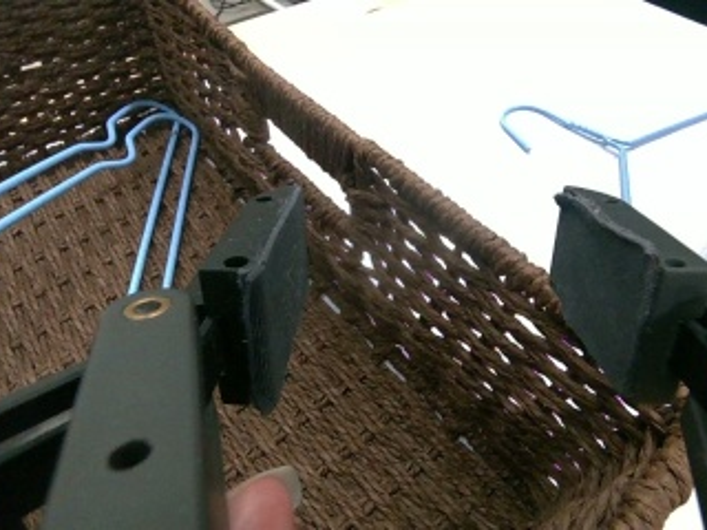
Pixel (701, 248) sits 29.9 centimeters from the camera.
The estimated depth of pixel (74, 396) from the camera is 7.6 centimeters.
Along the camera's viewing axis, pixel (65, 409) is 7.6 centimeters out.
